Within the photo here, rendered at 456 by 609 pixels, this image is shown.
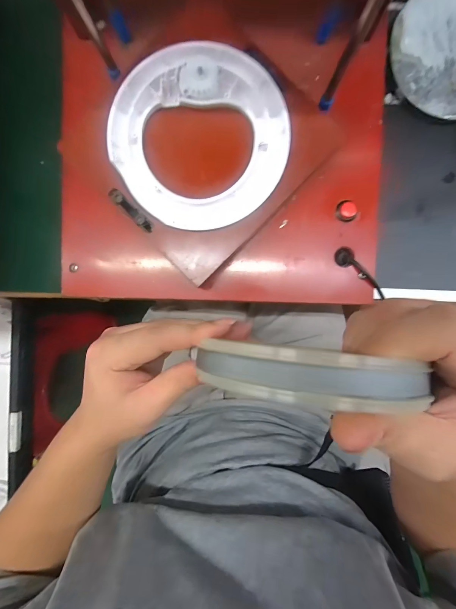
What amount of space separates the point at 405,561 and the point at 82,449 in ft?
1.215

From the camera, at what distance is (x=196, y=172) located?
0.219 m

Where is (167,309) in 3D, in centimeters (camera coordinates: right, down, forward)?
(-10.0, 0.8, 46.8)

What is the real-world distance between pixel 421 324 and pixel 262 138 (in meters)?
0.173

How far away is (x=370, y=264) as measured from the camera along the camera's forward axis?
0.811ft

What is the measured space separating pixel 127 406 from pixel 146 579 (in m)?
0.132

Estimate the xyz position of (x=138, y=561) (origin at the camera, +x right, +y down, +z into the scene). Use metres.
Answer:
(-0.072, 0.206, 0.227)

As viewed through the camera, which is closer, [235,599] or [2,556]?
[235,599]

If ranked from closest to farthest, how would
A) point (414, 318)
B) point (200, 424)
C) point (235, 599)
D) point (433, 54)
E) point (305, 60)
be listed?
point (414, 318)
point (235, 599)
point (305, 60)
point (433, 54)
point (200, 424)

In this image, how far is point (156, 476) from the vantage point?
0.367 metres

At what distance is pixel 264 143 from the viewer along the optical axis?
0.213 m

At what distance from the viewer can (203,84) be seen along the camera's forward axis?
20.6 cm

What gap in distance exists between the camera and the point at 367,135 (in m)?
0.238

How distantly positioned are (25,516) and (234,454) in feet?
0.695

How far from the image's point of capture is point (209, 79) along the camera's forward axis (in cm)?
20.6

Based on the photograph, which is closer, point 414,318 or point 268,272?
point 414,318

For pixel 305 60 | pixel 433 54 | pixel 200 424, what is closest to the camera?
pixel 305 60

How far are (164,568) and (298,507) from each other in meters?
0.142

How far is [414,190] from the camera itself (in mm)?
290

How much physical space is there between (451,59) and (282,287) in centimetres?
28.1

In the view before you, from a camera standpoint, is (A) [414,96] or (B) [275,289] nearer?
(B) [275,289]

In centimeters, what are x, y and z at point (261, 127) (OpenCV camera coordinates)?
(2.5, -13.2, 21.2)

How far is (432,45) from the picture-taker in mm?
276
